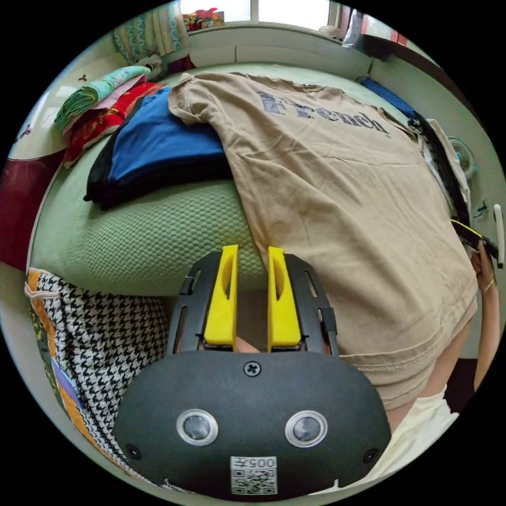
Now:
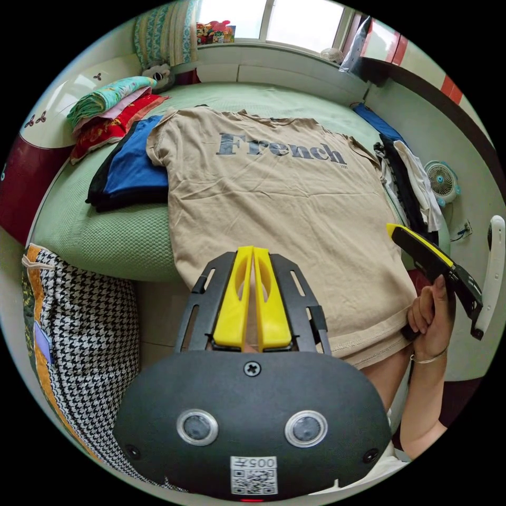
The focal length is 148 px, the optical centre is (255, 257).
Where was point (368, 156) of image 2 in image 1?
[401, 128]
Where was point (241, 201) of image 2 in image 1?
[323, 165]
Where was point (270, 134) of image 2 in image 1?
[308, 100]
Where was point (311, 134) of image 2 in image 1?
[344, 103]
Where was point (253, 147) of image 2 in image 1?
[300, 110]
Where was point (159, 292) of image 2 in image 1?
hidden
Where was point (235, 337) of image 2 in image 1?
moved
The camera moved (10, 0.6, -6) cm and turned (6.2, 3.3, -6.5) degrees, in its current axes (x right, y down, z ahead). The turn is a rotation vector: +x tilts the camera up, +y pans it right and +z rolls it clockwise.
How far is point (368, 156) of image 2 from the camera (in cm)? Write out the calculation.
Match in image 1: (401, 128)
Lens distortion: too large to triangulate
Depth by eye ≈ 31.9 cm
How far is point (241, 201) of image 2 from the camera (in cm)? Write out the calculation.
Match in image 1: (323, 165)
Lens distortion: too large to triangulate
Depth by eye ≈ 22.0 cm
